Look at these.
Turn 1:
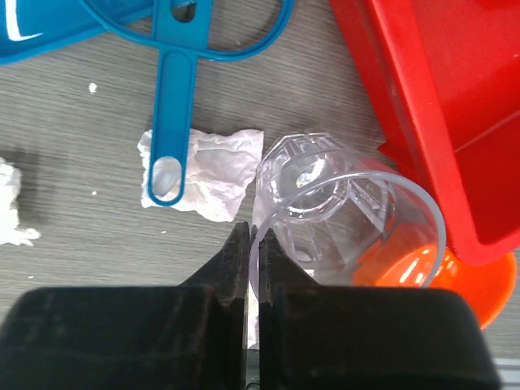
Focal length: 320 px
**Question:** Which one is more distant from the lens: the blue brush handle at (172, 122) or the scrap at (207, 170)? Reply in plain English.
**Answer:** Of the blue brush handle at (172, 122) and the scrap at (207, 170), the more remote from the camera is the scrap.

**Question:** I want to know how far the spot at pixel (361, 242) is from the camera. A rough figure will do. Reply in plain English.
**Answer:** The distance between the camera and the spot at pixel (361, 242) comes out to 18 cm.

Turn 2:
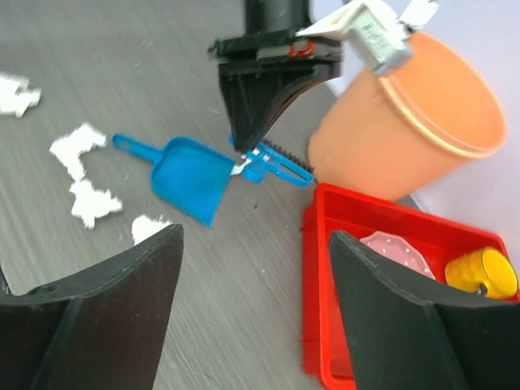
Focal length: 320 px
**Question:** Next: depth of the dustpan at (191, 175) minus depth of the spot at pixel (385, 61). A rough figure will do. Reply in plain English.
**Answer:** Behind the spot at pixel (385, 61), at a greater camera distance, sits the dustpan at (191, 175), by 30 cm.

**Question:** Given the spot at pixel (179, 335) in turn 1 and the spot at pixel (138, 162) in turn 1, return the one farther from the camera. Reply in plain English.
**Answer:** Of the spot at pixel (179, 335) in turn 1 and the spot at pixel (138, 162) in turn 1, the one with the larger depth is the spot at pixel (138, 162) in turn 1.

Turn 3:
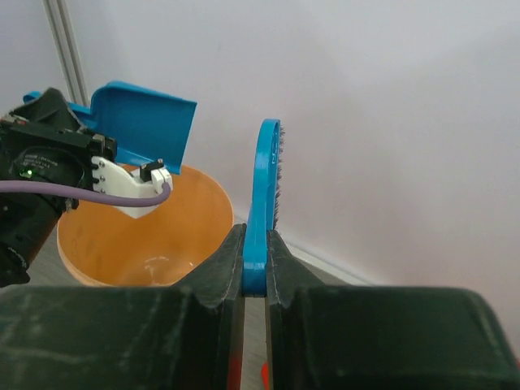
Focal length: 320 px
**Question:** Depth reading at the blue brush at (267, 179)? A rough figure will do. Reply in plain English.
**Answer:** The distance between the lens and the blue brush at (267, 179) is 16 cm.

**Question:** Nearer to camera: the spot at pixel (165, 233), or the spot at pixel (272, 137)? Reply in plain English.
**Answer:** In this photo, of the spot at pixel (165, 233) and the spot at pixel (272, 137), the one closer to the camera is the spot at pixel (272, 137).

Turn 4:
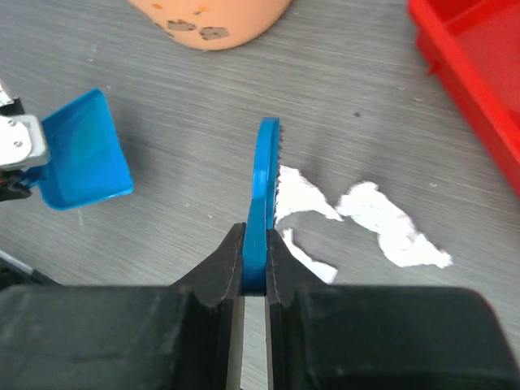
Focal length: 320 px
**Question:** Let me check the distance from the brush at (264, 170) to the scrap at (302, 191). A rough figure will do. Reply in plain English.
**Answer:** The vector from the brush at (264, 170) to the scrap at (302, 191) has a length of 18 cm.

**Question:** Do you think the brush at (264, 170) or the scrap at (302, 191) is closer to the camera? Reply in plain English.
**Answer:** In the depth comparison of the brush at (264, 170) and the scrap at (302, 191), the closer one is the brush.

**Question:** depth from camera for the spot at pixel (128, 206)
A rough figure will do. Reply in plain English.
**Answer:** The camera depth at the spot at pixel (128, 206) is 42 cm.

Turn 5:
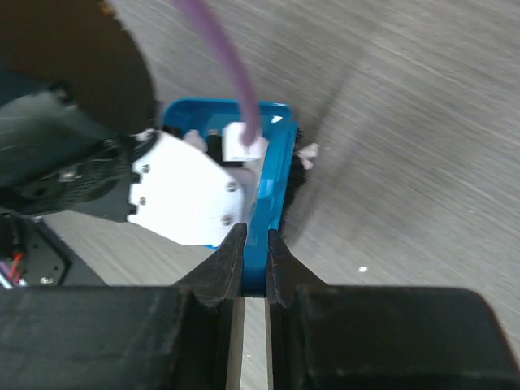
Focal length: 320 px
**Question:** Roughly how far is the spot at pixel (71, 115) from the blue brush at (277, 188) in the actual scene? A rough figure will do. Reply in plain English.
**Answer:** As the crow flies, the spot at pixel (71, 115) to the blue brush at (277, 188) is 10 cm.

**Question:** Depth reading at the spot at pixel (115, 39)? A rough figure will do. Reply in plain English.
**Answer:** The distance between the lens and the spot at pixel (115, 39) is 10 cm.

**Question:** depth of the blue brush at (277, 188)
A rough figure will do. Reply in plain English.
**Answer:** From where the picture was taken, the blue brush at (277, 188) is about 17 cm away.

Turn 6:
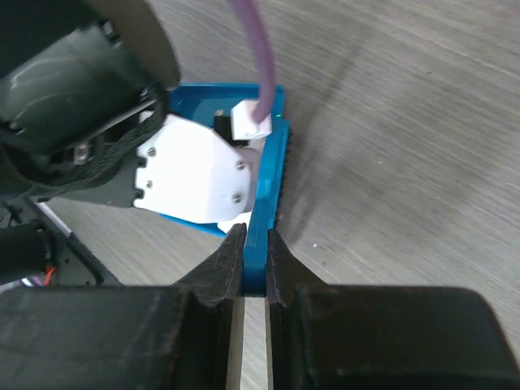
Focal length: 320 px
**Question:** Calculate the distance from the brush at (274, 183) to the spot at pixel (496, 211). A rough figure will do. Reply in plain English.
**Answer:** The real-world distance between the brush at (274, 183) and the spot at pixel (496, 211) is approximately 14 cm.

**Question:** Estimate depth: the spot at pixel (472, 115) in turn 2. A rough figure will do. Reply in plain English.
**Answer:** The camera depth at the spot at pixel (472, 115) in turn 2 is 53 cm.

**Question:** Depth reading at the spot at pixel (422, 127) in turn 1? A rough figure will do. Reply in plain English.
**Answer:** Measured from the camera, the spot at pixel (422, 127) in turn 1 is 13 cm away.

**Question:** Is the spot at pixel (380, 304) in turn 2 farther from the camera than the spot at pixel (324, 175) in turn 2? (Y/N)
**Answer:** N

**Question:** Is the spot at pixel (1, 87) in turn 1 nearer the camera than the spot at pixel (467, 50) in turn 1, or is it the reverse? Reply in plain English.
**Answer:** Between the spot at pixel (1, 87) in turn 1 and the spot at pixel (467, 50) in turn 1, the lens is nearest to the spot at pixel (1, 87) in turn 1.

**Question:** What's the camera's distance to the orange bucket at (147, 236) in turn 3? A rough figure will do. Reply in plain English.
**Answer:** From the lens, the orange bucket at (147, 236) in turn 3 is about 62 cm away.

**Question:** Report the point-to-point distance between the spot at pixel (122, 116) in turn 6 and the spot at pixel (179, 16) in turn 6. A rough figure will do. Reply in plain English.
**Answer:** A string stretched from the spot at pixel (122, 116) in turn 6 to the spot at pixel (179, 16) in turn 6 would measure 21 cm.

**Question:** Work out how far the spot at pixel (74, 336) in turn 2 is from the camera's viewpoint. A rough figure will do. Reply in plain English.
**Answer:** The spot at pixel (74, 336) in turn 2 has a depth from the camera of 6 cm.

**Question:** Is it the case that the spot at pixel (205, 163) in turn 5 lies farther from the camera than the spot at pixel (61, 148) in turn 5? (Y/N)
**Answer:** Y

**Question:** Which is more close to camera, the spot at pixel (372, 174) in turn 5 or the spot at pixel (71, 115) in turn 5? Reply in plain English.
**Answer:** Between the spot at pixel (71, 115) in turn 5 and the spot at pixel (372, 174) in turn 5, the nearer to the camera turns out to be the spot at pixel (71, 115) in turn 5.

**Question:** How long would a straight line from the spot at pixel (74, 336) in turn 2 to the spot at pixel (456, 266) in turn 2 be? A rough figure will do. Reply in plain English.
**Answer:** From the spot at pixel (74, 336) in turn 2 to the spot at pixel (456, 266) in turn 2 it is 70 cm.

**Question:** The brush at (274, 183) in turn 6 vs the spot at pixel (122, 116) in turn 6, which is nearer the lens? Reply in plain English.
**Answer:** Comparing the brush at (274, 183) in turn 6 and the spot at pixel (122, 116) in turn 6, the smaller distance from the camera belongs to the spot at pixel (122, 116) in turn 6.

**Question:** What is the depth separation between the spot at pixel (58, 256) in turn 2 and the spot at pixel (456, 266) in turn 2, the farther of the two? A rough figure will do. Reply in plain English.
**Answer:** The front-to-back separation from the spot at pixel (58, 256) in turn 2 back to the spot at pixel (456, 266) in turn 2 is 22 cm.

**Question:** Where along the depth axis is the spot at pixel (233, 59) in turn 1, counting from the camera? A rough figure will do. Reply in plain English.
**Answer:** The spot at pixel (233, 59) in turn 1 lies at roughly 16 cm from the camera.

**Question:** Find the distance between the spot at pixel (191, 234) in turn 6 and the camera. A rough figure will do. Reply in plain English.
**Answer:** Looking through the camera, the spot at pixel (191, 234) in turn 6 is about 30 cm away.

